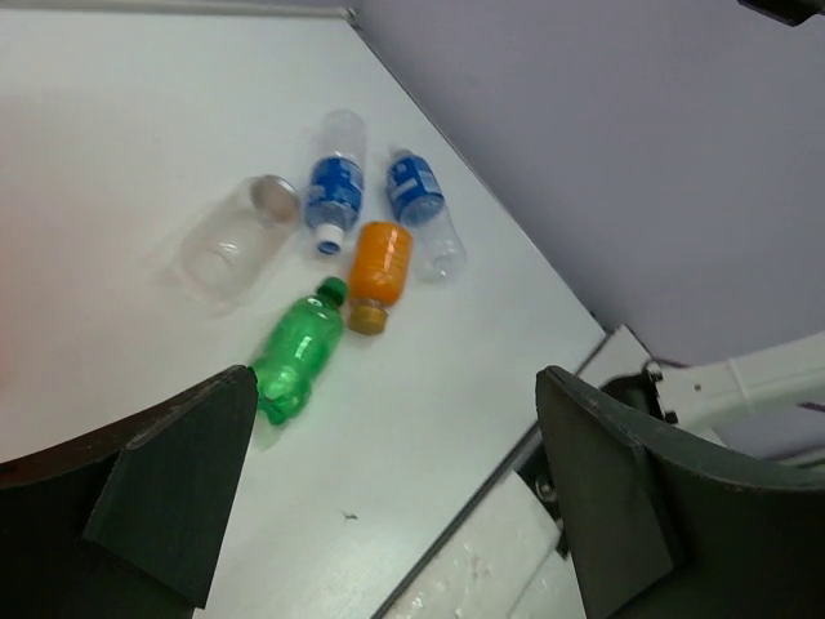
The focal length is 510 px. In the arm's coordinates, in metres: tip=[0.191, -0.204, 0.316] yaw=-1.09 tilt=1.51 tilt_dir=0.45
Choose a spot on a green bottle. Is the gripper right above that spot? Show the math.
Green bottle: pixel (302, 342)
Spot straight below the gripper: (198, 549)
Offset right in the image ~ 0.042 m
Offset up in the image ~ 0.167 m
Image right, in the arm's axes = (cos(yaw), sin(yaw)) = (cos(-1.09), sin(-1.09)) = (0.462, -0.887)
Image up, in the arm's axes = (-sin(yaw), cos(yaw)) = (0.887, 0.462)
Move = offset right * image right + offset up * image up = 0.042 * (0.462, -0.887) + 0.167 * (0.887, 0.462) = (0.168, 0.040) m
New position = tip + move = (0.191, -0.204) + (0.168, 0.040) = (0.359, -0.164) m
Distance to move = sqrt(0.168**2 + 0.040**2) = 0.173 m
Lined up (within 0.02 m)? 0.173 >= 0.02, so no
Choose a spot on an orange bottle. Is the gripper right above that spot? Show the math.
Orange bottle: pixel (384, 244)
Spot straight below the gripper: (198, 549)
Offset right in the image ~ 0.113 m
Offset up in the image ~ 0.310 m
Image right, in the arm's axes = (cos(yaw), sin(yaw)) = (cos(-1.09), sin(-1.09)) = (0.462, -0.887)
Image up, in the arm's axes = (-sin(yaw), cos(yaw)) = (0.887, 0.462)
Move = offset right * image right + offset up * image up = 0.113 * (0.462, -0.887) + 0.310 * (0.887, 0.462) = (0.327, 0.043) m
New position = tip + move = (0.191, -0.204) + (0.327, 0.043) = (0.518, -0.161) m
Distance to move = sqrt(0.327**2 + 0.043**2) = 0.330 m
Lined up (within 0.02 m)? 0.330 >= 0.02, so no
